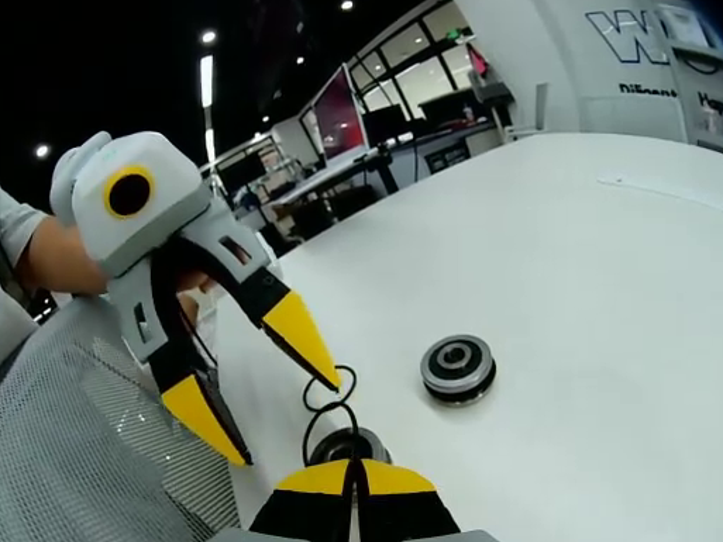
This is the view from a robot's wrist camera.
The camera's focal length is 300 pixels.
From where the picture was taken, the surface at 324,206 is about 353.4cm away.
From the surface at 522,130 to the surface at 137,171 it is 259.7cm.
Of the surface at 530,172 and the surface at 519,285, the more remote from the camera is the surface at 530,172.
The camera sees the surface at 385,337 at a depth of 23.2cm.
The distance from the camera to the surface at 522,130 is 197.8cm.
